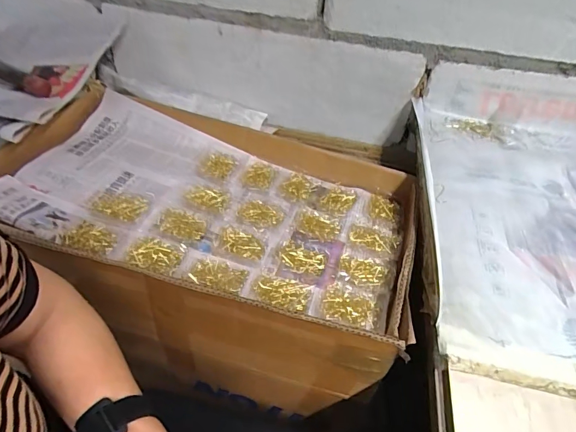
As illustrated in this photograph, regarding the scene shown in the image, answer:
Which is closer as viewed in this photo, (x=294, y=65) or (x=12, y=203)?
(x=12, y=203)

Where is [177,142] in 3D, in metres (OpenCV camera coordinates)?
(-0.190, -0.127, 0.672)

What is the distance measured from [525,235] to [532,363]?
176 mm

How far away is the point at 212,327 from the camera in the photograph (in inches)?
18.52

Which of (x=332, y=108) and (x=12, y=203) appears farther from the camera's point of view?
(x=332, y=108)

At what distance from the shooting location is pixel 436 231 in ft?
1.616

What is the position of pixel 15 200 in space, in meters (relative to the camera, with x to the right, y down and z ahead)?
(-0.361, -0.021, 0.514)

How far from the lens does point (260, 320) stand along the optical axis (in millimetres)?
433

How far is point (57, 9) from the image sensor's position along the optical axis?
72.8 centimetres

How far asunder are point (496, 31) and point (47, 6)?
0.794m

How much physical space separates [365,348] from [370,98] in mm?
474

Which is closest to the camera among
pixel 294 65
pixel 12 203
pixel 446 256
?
pixel 446 256

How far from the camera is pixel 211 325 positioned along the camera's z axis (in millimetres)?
467

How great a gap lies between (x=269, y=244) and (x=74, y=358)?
0.268 m

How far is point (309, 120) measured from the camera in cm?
78.2

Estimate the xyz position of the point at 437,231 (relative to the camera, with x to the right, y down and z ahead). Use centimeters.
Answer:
(19.0, 2.0, 49.3)

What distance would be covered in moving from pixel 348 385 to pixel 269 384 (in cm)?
12.0

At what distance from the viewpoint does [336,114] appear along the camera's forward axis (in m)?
0.762

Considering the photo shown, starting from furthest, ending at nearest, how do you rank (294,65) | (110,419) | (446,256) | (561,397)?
1. (294,65)
2. (446,256)
3. (561,397)
4. (110,419)

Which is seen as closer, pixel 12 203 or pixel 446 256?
pixel 446 256

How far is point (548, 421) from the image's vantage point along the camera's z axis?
0.349 meters

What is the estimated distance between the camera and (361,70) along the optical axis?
2.242 ft

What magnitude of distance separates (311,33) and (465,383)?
568mm
